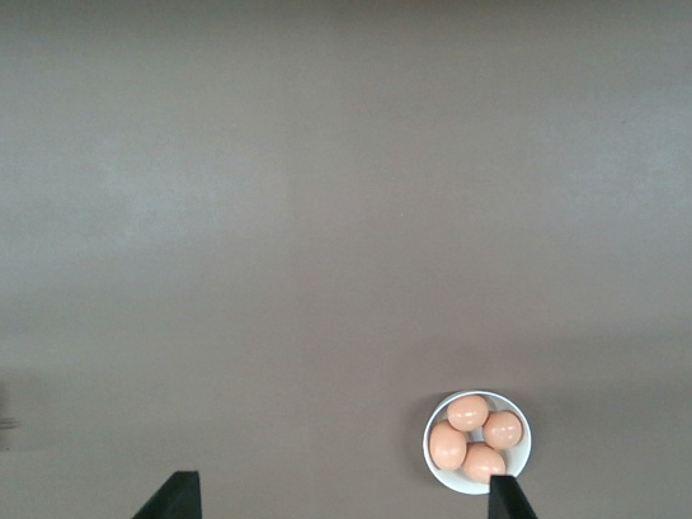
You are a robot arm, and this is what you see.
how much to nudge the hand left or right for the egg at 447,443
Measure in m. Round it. right by 0.09
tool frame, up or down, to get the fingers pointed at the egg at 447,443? down
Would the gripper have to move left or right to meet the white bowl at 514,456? right
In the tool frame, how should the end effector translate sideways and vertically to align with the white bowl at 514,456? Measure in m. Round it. right by 0.16, down by 0.15
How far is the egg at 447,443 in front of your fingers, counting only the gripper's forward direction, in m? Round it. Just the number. 0.36
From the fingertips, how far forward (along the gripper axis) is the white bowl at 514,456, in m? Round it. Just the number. 0.37
